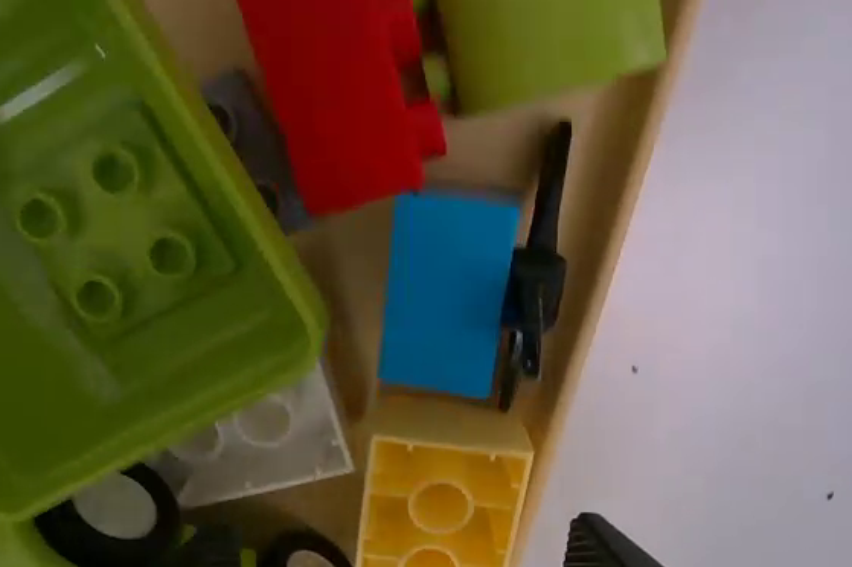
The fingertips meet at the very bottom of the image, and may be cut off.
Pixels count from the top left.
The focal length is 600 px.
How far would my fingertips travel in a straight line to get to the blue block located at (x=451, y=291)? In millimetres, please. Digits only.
42
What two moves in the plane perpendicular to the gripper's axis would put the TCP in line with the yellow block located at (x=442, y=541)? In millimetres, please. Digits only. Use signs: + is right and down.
8, 20
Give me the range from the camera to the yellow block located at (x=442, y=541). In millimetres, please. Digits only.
124
